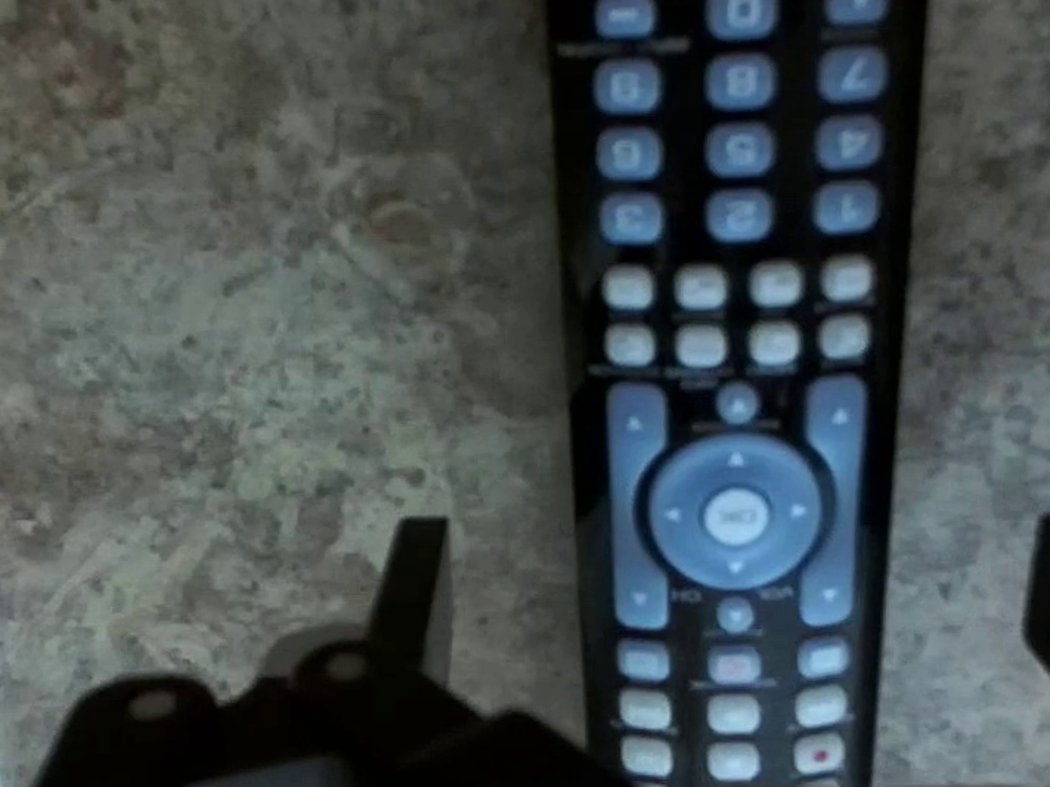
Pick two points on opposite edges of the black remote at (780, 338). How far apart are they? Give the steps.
Actual span ~ 4.4 cm
Opposite edges: (578, 338), (901, 338)
Span in the image = 901 - 578 = 323 px
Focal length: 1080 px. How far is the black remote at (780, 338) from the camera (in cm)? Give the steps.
Distance from the camera = focal length * actual span / span in the image = 1080 * 4.4 / 323 = 14.7 cm
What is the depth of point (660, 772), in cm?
17.6
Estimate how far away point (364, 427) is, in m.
0.183
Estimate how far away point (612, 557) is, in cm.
16.2
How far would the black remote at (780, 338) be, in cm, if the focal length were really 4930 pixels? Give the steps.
Distance from the camera = focal length * actual span / span in the image = 4930 * 4.4 / 323 = 67.2 cm
